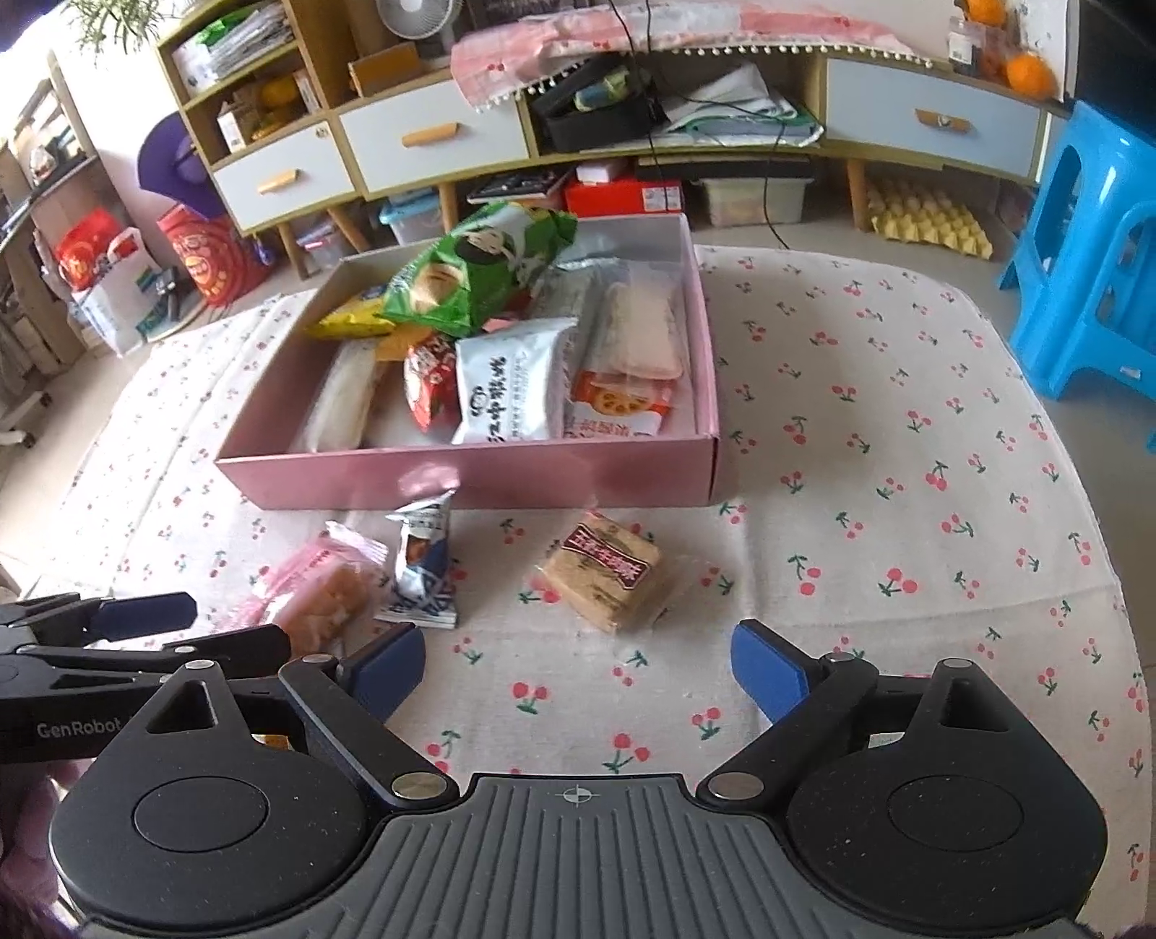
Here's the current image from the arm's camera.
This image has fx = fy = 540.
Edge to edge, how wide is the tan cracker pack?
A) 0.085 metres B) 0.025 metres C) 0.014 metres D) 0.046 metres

D

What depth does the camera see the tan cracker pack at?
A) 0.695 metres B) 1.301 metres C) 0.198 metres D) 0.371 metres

C

